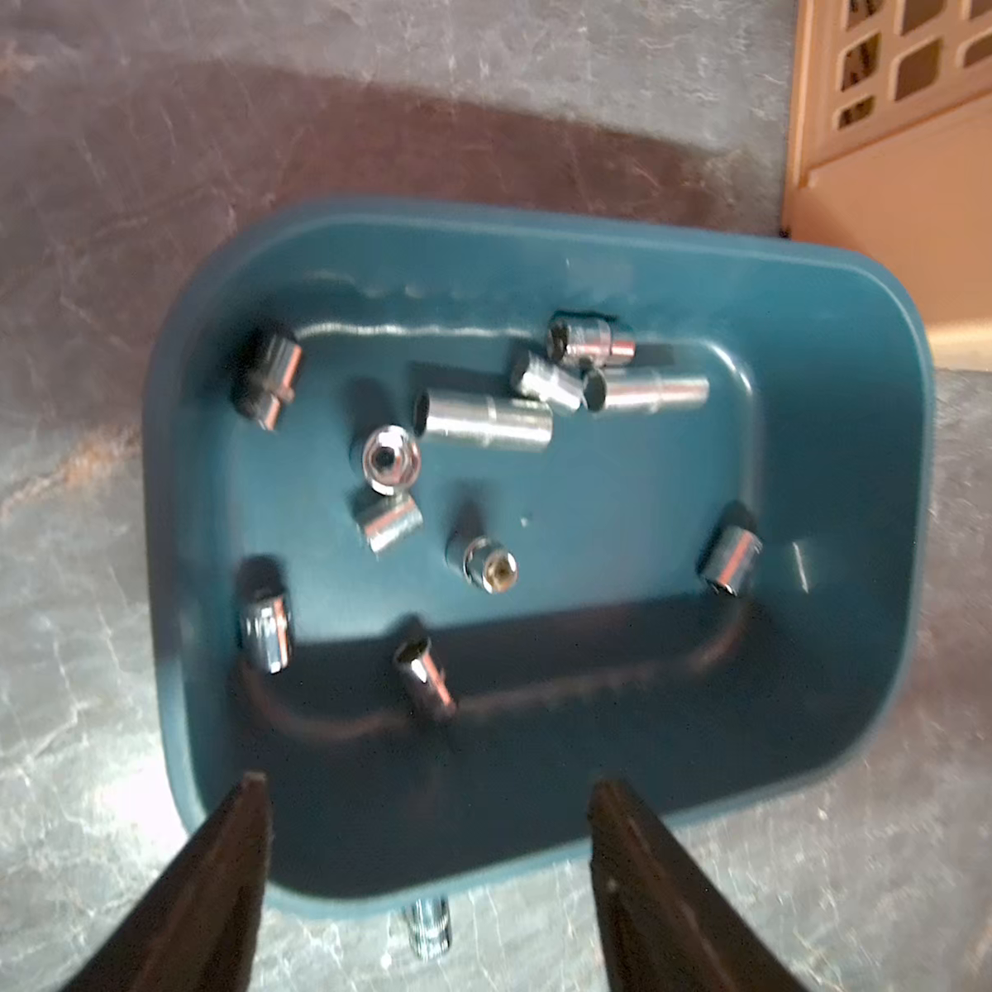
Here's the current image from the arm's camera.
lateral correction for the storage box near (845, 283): Right 0.133 metres
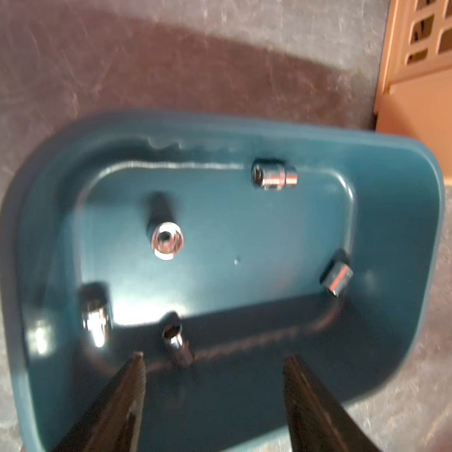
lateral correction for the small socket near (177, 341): Left 0.024 metres
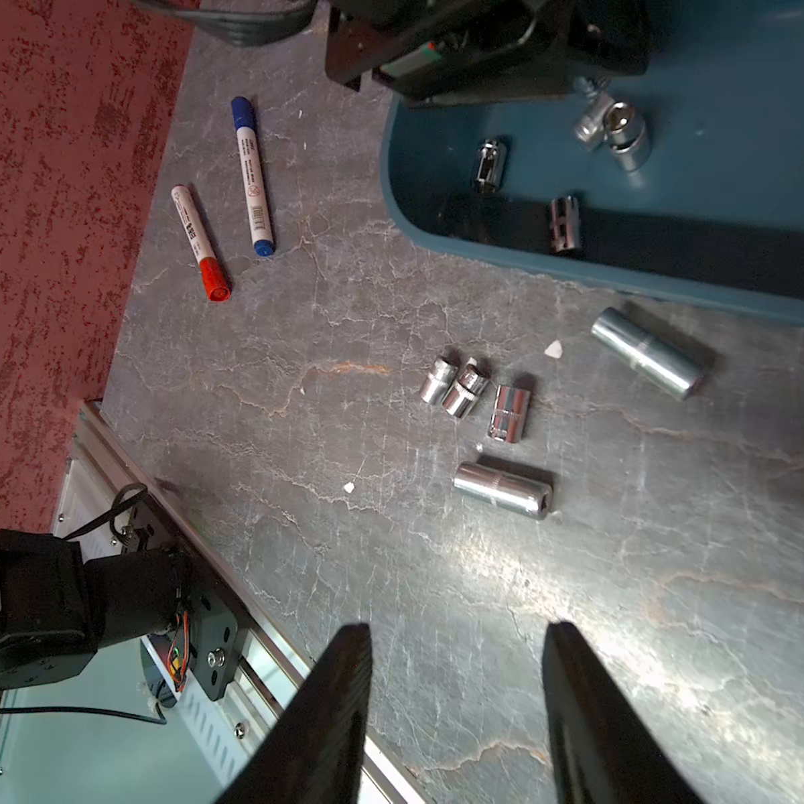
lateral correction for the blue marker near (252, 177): Left 0.165 metres
